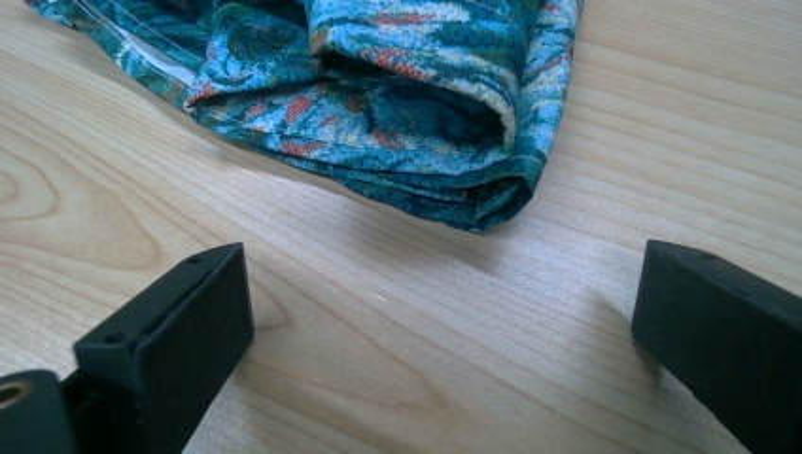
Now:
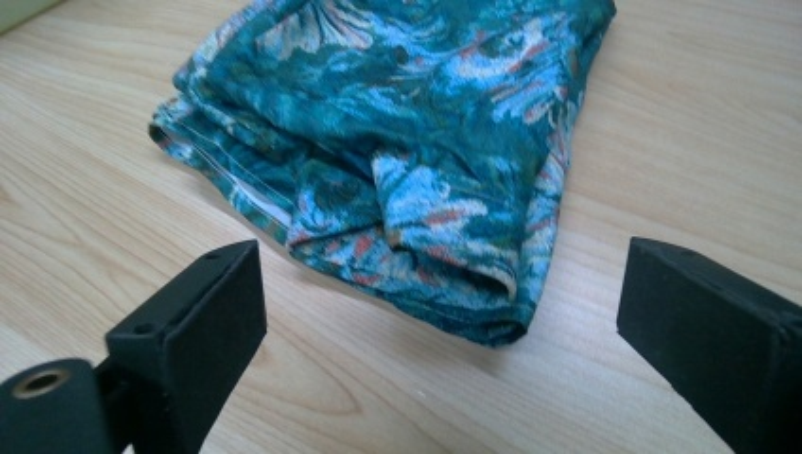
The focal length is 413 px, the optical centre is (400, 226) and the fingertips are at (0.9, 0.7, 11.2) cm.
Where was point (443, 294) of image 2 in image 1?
[409, 158]
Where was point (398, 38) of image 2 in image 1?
out of view
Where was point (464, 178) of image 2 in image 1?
out of view
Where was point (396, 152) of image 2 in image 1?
out of view
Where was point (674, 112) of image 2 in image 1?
out of view
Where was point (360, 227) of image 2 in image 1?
[294, 83]
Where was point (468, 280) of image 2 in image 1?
[444, 138]
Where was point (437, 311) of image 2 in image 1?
[403, 185]
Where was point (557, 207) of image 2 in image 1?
[569, 45]
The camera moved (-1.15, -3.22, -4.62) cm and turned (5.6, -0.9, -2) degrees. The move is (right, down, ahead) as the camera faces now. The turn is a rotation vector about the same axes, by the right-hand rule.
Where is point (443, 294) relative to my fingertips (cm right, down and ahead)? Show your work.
Match in image 1: (409, 158)
Lens distortion: small
With the camera's turn undone = (409, 158) rotated by (-5.6, 0.9, 2) degrees = (417, 199)
Parallax in y = 199 - 294 = -95 px
Pixels from centre = 199 - 226 = -27 px
Depth = (focal length × move down - pixels from centre × move ahead) / parallax = (413 × (-3.22) - (-27) × (-4.62)) / (-95) = (-1329.86 - 124.74) / (-95) = -1454.6 / (-95) = 15.3 cm
Right of the camera = (x - centre x) × depth / focal length = (443 - 400) × 15.3 / 413 = 1.6 cm
Down from the camera = (y - centre y) × depth / focal length = (294 - 226) × 15.3 / 413 = 2.5 cm
Offset = (right, down, depth) - fingertips = (1.6, 2.5, 15.3) - (0.9, 0.7, 11.2) = (0.7, 1.8, 4.1) cm
Would the fingertips close on that exact spot? no
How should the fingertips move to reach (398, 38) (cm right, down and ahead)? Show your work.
Match in image 1: out of view, so can't triangulate
Estimated depth ≈ 24.4 cm
Right of the camera = (x - centre x) × depth / focal length = (398 - 400) × 24.4 / 413 = -0.1 cm
Down from the camera = (y - centre y) × depth / focal length = (38 - 226) × 24.4 / 413 = -11.1 cm
Offset = (right, down, depth) - fingertips = (-0.1, -11.1, 24.4) - (0.9, 0.7, 11.2) = (-1.0, -11.8, 13.2) cm
Would the fingertips close on that exact spot? no
